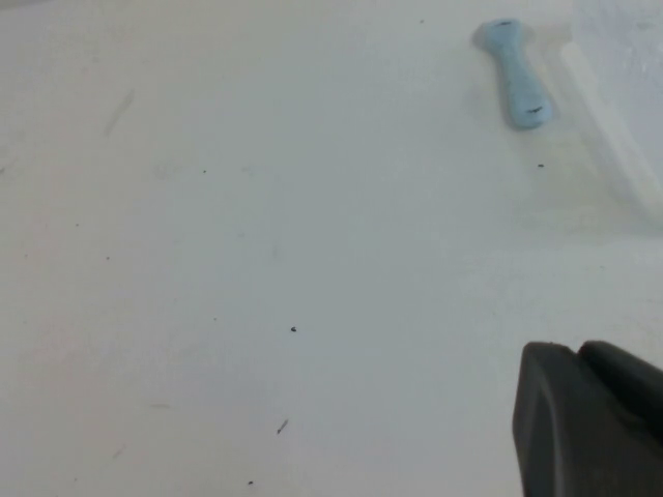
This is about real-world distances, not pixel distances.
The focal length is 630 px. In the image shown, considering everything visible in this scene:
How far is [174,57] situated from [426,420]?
1.341 ft

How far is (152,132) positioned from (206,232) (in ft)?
0.43

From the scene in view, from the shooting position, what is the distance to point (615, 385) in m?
0.10

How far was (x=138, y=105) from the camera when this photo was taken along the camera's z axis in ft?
1.60

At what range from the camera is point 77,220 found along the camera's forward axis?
390 millimetres

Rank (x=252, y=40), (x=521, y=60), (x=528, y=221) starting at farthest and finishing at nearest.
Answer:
(x=252, y=40), (x=521, y=60), (x=528, y=221)

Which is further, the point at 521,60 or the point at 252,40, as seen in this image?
the point at 252,40

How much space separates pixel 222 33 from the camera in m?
0.56

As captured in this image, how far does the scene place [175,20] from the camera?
0.60 metres

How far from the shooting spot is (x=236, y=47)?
537 millimetres

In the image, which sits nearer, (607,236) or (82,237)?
(607,236)

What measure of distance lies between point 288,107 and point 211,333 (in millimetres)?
209

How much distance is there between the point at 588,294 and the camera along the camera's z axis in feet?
0.93

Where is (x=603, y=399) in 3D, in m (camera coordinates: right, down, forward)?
(0.039, 0.021, 0.092)

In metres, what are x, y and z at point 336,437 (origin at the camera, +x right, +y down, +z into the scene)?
(0.001, 0.073, 0.252)

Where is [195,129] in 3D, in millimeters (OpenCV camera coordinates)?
(-98, -89, 448)

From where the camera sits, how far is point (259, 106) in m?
0.46

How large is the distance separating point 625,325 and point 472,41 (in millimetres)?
284

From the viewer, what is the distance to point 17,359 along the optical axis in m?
0.31

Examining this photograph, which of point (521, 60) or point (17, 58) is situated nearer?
point (521, 60)

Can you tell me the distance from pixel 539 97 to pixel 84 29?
44.6cm

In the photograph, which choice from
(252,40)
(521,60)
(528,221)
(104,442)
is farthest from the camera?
(252,40)

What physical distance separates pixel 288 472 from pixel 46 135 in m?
0.35
